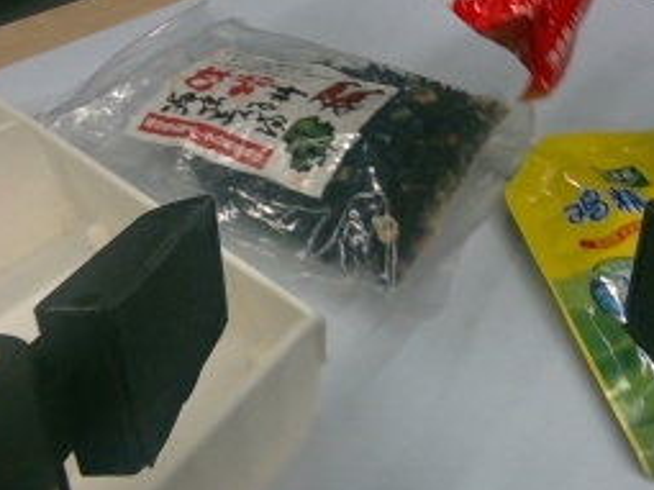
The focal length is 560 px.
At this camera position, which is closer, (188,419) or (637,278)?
(637,278)

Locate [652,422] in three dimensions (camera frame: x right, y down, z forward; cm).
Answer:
(12.6, 6.8, 20.0)

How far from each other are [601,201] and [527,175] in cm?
4.1

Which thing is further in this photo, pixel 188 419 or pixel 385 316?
pixel 385 316

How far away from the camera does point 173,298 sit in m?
0.08

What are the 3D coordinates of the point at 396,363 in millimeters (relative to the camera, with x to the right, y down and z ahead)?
(30, 50, 233)

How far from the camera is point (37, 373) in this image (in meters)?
0.07

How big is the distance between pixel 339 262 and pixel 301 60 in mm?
159

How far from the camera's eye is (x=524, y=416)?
215 mm

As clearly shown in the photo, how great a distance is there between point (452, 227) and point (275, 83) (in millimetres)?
130

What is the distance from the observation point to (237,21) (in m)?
0.44

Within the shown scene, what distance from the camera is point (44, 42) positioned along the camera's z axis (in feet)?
1.47

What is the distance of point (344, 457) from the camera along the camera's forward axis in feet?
0.68

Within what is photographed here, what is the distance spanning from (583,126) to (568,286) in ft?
0.51

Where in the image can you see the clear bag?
(324,162)

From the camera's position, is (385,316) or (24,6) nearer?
(385,316)

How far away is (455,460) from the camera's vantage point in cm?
20.4

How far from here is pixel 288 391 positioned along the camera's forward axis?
0.18m
